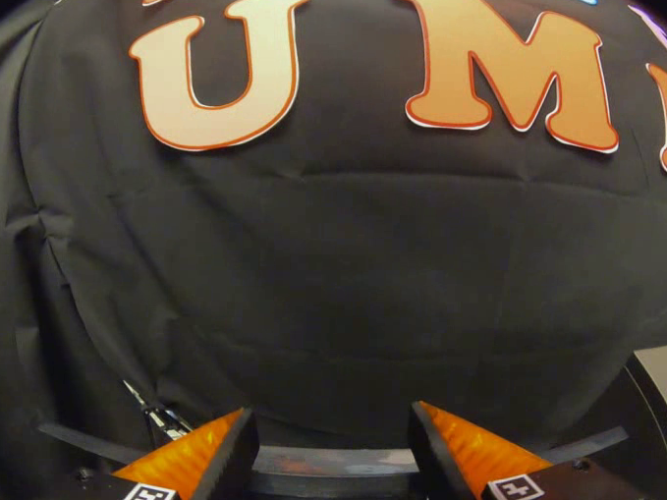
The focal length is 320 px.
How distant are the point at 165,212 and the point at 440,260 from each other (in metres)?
0.472

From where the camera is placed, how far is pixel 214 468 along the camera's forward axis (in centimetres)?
8.2

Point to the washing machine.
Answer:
(330, 489)

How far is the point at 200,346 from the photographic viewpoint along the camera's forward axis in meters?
0.610

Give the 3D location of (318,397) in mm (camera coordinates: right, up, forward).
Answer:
(-31, -360, 610)

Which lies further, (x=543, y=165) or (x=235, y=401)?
(x=235, y=401)

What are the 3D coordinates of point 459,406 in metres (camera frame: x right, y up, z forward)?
(0.283, -0.387, 0.577)

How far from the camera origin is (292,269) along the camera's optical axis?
1.675 feet

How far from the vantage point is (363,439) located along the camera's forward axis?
25.82 inches

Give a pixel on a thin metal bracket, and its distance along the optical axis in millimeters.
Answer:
(162, 420), 637 millimeters

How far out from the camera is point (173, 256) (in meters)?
0.535

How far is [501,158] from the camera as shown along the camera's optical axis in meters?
0.400

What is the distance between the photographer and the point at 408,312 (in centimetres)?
51.1

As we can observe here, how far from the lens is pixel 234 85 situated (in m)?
0.393

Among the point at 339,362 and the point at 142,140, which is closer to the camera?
the point at 142,140

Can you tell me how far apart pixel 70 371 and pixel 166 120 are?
0.616m

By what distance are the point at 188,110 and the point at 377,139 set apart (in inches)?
11.71

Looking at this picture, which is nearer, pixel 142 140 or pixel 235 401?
pixel 142 140

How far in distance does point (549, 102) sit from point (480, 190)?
8.69 inches
